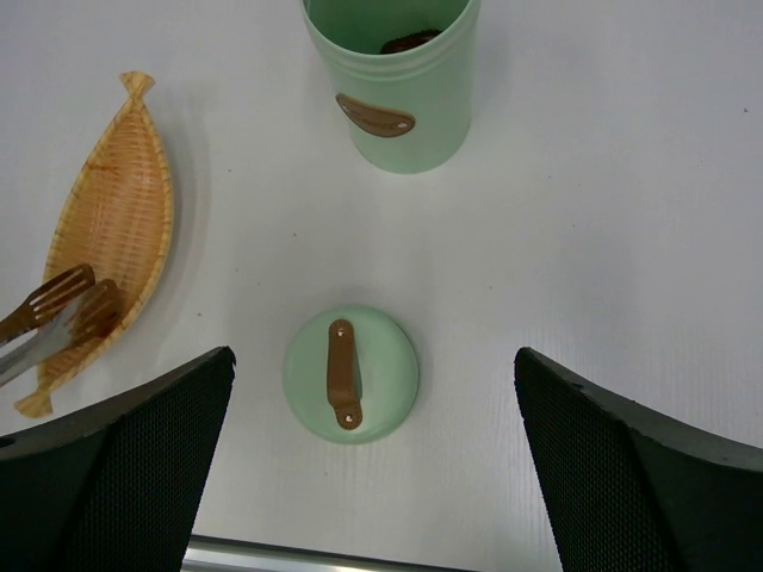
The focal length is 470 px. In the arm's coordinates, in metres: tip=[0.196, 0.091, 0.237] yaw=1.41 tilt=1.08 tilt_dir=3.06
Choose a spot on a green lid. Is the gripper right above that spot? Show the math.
Green lid: at (383, 375)
Where the gripper would land: (412, 371)
Offset right in the picture ≈ -0.022 m
Offset up in the picture ≈ -0.004 m
Picture right, in the arm's axes = (cos(yaw), sin(yaw)) = (cos(1.41), sin(1.41)) = (0.160, 0.987)
Picture up, in the arm's axes = (-sin(yaw), cos(yaw)) = (-0.987, 0.160)
Move = offset right × picture right + offset up × picture up = -0.022 × (0.160, 0.987) + (-0.004) × (-0.987, 0.160) = (0.000, -0.022) m
Target = tip + move = (0.196, 0.091) + (0.000, -0.022) = (0.196, 0.069) m
Distance to move = √(0.000² + (-0.022)²) = 0.022 m
Lined up (within 0.02 m)? 0.022 ≥ 0.02, so no
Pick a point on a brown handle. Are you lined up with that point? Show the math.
Brown handle: at (340, 372)
Where the gripper would land: (412, 371)
Offset right in the picture ≈ -0.051 m
Offset up in the picture ≈ -0.001 m
Picture right, in the arm's axes = (cos(yaw), sin(yaw)) = (cos(1.41), sin(1.41)) = (0.160, 0.987)
Picture up, in the arm's axes = (-sin(yaw), cos(yaw)) = (-0.987, 0.160)
Move = offset right × picture right + offset up × picture up = -0.051 × (0.160, 0.987) + (-0.001) × (-0.987, 0.160) = (-0.007, -0.050) m
Target = tip + move = (0.196, 0.091) + (-0.007, -0.050) = (0.189, 0.041) m
Distance to move = √((-0.007)² + (-0.050)²) = 0.050 m
Lined up (within 0.02 m)? 0.050 ≥ 0.02, so no
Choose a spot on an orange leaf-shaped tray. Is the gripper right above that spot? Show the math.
Orange leaf-shaped tray: at (115, 223)
Where the gripper would land: (412, 371)
Offset right in the picture ≈ -0.269 m
Offset up in the picture ≈ 0.133 m
Picture right, in the arm's axes = (cos(yaw), sin(yaw)) = (cos(1.41), sin(1.41)) = (0.160, 0.987)
Picture up, in the arm's axes = (-sin(yaw), cos(yaw)) = (-0.987, 0.160)
Move = offset right × picture right + offset up × picture up = -0.269 × (0.160, 0.987) + 0.133 × (-0.987, 0.160) = (-0.174, -0.244) m
Target = tip + move = (0.196, 0.091) + (-0.174, -0.244) = (0.022, -0.153) m
Distance to move = √((-0.174)² + (-0.244)²) = 0.300 m
Lined up (within 0.02 m)? 0.300 ≥ 0.02, so no
